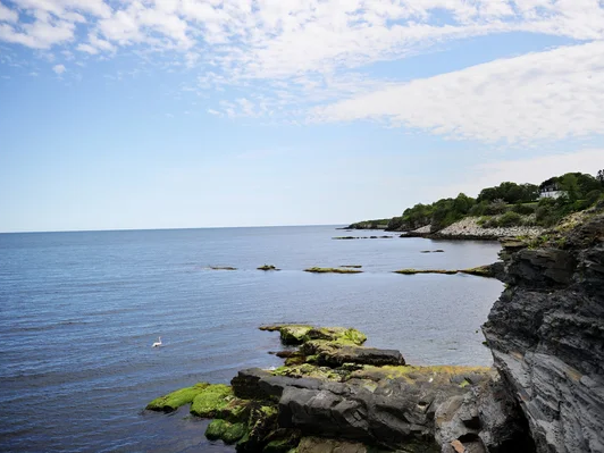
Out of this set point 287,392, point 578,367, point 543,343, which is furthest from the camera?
point 287,392

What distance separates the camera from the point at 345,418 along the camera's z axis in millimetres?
19373

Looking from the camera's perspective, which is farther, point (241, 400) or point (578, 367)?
point (241, 400)

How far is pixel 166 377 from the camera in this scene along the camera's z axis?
101ft

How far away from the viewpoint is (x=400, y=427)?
61.6ft

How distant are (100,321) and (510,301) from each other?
43.8 m

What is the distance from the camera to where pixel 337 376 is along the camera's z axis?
2664 cm

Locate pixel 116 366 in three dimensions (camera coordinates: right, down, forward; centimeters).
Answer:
(-1434, 1080, 3336)

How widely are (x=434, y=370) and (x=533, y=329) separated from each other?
12.8 metres

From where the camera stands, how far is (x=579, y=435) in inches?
410

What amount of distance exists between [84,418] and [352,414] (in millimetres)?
15953

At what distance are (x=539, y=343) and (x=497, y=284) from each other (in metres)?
53.6

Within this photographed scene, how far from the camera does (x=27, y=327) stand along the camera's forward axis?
147ft

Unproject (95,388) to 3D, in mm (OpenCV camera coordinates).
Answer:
(-13806, 10888, 28952)

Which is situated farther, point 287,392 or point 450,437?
point 287,392

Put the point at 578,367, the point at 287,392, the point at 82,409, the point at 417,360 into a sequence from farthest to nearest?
1. the point at 417,360
2. the point at 82,409
3. the point at 287,392
4. the point at 578,367

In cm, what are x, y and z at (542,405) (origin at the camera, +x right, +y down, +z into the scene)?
(688, 514, 1227)

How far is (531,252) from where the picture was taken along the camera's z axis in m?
15.9

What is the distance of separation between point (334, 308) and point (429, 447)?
3491 cm

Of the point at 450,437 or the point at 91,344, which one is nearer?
the point at 450,437

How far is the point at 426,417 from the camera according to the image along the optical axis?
19266 millimetres

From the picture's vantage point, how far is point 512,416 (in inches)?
584

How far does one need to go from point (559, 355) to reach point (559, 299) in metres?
1.97
